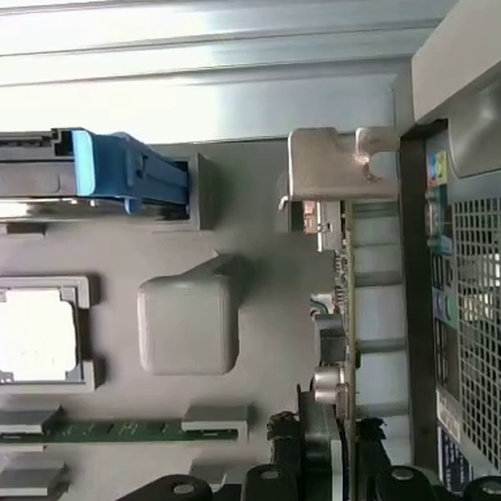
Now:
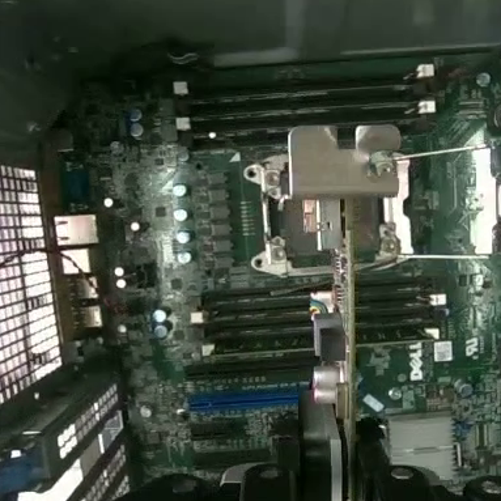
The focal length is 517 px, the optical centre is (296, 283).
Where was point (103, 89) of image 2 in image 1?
hidden
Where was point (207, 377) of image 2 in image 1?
out of view
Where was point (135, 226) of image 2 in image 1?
out of view
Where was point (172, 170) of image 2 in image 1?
out of view
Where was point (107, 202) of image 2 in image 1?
hidden
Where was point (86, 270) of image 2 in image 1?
hidden
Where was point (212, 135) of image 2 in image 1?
out of view
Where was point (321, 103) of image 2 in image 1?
out of view
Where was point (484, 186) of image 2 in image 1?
out of view
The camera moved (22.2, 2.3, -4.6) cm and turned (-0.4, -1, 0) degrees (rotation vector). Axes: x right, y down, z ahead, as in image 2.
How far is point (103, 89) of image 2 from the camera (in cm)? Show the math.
Match in image 1: hidden, so can't triangulate
Estimated depth: about 31.3 cm
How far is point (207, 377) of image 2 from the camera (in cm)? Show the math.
Match in image 1: out of view, so can't triangulate
Estimated depth: about 33.2 cm
